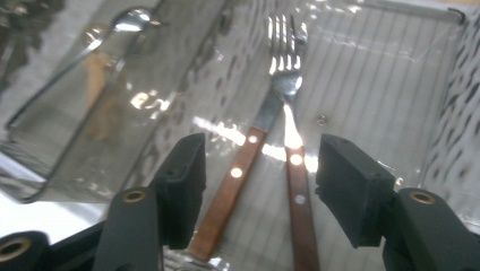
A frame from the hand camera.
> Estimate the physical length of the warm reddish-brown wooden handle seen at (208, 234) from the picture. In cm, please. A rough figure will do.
About 10cm.
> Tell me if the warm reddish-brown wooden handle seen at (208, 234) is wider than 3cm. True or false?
False.
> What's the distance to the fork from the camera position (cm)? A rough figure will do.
About 22cm.
